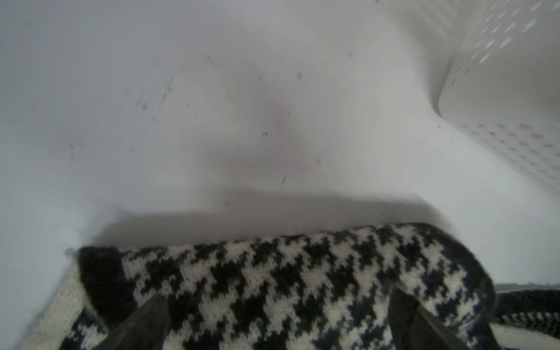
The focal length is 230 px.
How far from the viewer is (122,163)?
146 millimetres

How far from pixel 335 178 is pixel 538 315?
223 millimetres

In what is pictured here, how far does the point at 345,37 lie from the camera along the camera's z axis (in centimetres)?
17.8

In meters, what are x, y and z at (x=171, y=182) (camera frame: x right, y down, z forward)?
(-0.070, 0.005, 0.152)

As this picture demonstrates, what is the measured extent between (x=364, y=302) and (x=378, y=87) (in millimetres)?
144

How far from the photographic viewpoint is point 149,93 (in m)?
0.150

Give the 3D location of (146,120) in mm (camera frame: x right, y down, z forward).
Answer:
(-86, -33, 149)

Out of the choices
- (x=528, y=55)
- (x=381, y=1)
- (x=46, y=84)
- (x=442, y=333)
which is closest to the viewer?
(x=442, y=333)

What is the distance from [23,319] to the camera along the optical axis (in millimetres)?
137

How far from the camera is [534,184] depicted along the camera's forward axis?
0.206 m

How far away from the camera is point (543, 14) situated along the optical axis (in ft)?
0.365

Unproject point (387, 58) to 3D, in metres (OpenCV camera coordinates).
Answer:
(0.085, -0.087, 0.185)

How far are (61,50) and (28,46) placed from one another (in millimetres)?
17

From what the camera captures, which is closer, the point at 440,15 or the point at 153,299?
the point at 153,299

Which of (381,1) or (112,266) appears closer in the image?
(112,266)

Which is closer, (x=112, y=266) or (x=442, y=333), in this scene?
(x=442, y=333)

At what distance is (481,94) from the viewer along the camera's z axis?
0.148m

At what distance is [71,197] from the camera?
14.1 cm

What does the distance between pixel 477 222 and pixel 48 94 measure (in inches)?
12.73

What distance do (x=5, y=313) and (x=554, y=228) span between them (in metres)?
0.422

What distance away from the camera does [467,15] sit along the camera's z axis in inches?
7.95

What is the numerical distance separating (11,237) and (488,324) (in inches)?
12.14

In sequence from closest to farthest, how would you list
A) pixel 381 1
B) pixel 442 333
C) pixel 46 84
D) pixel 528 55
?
1. pixel 442 333
2. pixel 528 55
3. pixel 46 84
4. pixel 381 1
